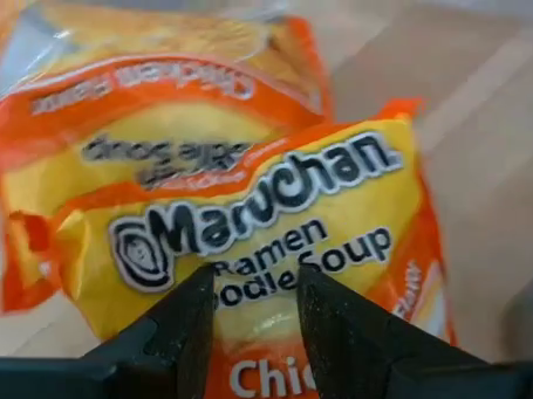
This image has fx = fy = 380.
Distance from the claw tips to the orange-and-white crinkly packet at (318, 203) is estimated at 29 mm.
